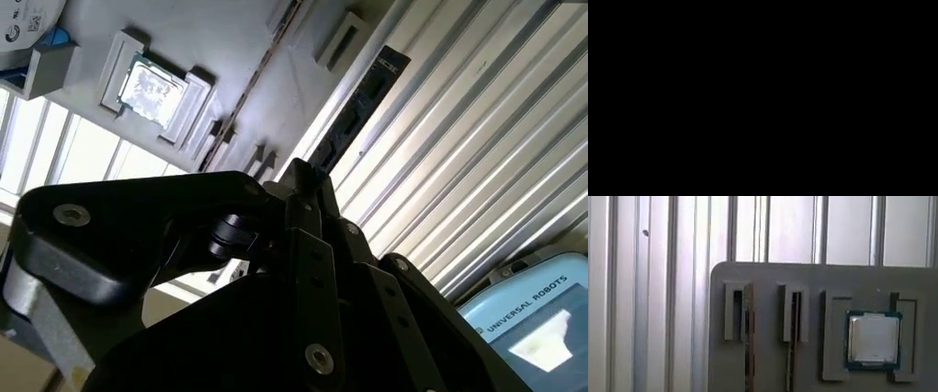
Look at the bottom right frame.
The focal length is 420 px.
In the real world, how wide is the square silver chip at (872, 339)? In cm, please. It measures about 3.4 cm.
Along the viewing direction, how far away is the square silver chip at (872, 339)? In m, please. 0.265 m from the camera.
